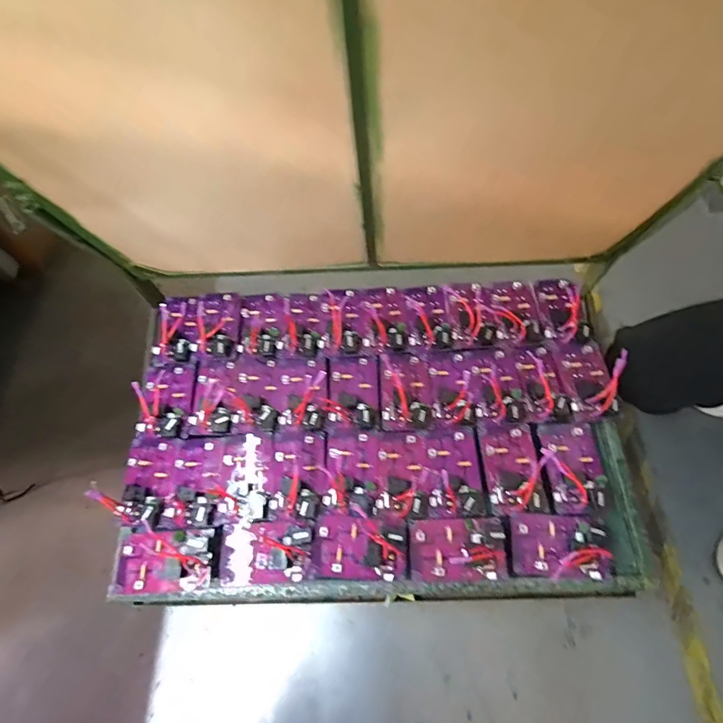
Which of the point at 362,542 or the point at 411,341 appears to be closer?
the point at 362,542

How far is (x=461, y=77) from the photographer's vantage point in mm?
399

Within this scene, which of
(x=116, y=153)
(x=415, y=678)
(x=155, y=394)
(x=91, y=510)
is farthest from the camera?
(x=91, y=510)

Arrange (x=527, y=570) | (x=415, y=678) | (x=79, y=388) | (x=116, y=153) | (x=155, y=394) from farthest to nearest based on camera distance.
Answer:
(x=79, y=388) > (x=415, y=678) > (x=155, y=394) > (x=527, y=570) > (x=116, y=153)

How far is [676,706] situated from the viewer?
2.406 feet

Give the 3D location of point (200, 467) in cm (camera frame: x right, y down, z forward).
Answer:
(-25.8, 17.1, 67.8)

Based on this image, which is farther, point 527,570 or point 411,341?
point 411,341

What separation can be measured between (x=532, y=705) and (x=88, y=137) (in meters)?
1.092

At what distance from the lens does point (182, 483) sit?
26.23 inches

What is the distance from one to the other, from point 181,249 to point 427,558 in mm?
626

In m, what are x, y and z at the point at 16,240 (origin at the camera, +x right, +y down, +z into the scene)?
(-0.841, -0.296, 1.029)

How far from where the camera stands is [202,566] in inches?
24.45

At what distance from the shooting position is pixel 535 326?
0.741 meters

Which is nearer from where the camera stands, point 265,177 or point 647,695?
point 265,177

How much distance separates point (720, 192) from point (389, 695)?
1485mm

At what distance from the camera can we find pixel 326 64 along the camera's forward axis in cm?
35.3

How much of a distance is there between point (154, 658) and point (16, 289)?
0.919 metres

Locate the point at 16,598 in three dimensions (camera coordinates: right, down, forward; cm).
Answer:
(-66.7, 45.8, 81.5)

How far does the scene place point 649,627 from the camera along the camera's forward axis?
2.559 ft

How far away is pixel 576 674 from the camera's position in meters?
0.765

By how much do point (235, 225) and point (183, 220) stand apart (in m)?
0.078

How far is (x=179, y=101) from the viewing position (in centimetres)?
46.2

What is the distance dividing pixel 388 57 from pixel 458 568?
0.624m
